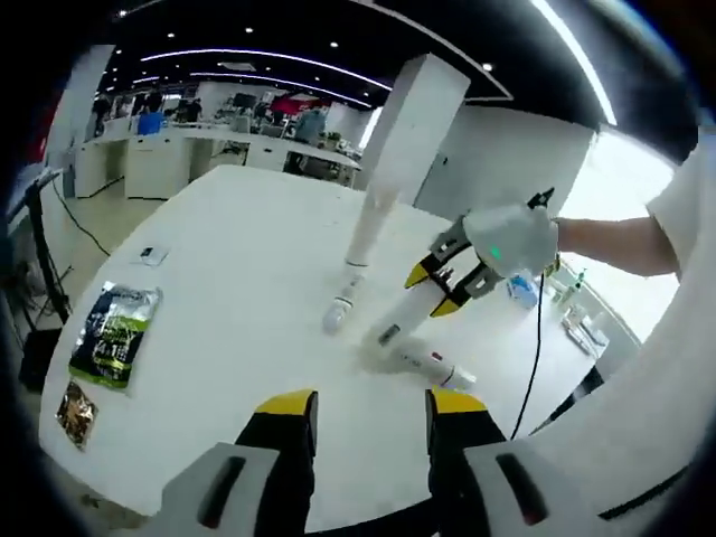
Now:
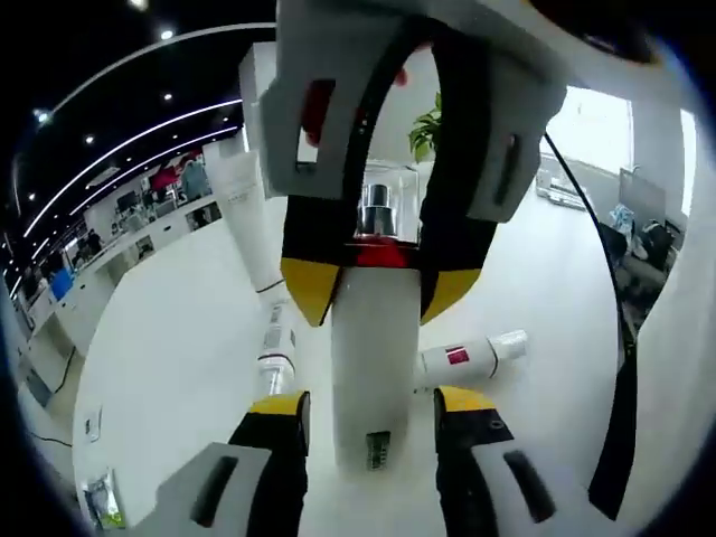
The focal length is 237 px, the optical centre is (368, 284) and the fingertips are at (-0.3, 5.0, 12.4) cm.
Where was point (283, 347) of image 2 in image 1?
[353, 300]
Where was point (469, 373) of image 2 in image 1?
[435, 370]
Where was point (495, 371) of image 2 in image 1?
[446, 381]
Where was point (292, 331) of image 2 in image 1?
[358, 296]
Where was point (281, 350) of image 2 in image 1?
[351, 301]
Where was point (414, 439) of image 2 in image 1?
[397, 385]
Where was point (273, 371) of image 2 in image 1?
[342, 309]
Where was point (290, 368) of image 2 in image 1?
[350, 313]
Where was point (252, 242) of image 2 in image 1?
[365, 236]
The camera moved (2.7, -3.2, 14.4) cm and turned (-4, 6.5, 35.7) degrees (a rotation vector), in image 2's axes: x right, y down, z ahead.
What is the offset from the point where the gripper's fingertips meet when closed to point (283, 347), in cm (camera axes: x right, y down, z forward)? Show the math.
In image 1: (353, 300)
Lens distortion: too large to triangulate
Estimated depth ≈ 18.9 cm
Right of the camera ≈ -7.3 cm
Down from the camera ≈ 5.4 cm
From the fingertips = (right, down, depth) - fingertips = (-7.3, 5.4, 18.9) - (-0.3, 5.0, 12.4) = (-7.0, 0.4, 6.5) cm
Is that point where the fingertips would close? no
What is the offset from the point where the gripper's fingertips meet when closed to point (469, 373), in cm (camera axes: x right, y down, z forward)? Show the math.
In image 1: (435, 370)
Lens distortion: too large to triangulate
Estimated depth ≈ 15.4 cm
Right of the camera ≈ 7.4 cm
Down from the camera ≈ 6.5 cm
From the fingertips = (right, down, depth) - fingertips = (7.4, 6.5, 15.4) - (-0.3, 5.0, 12.4) = (7.7, 1.5, 3.0) cm
Is that point where the fingertips would close? no
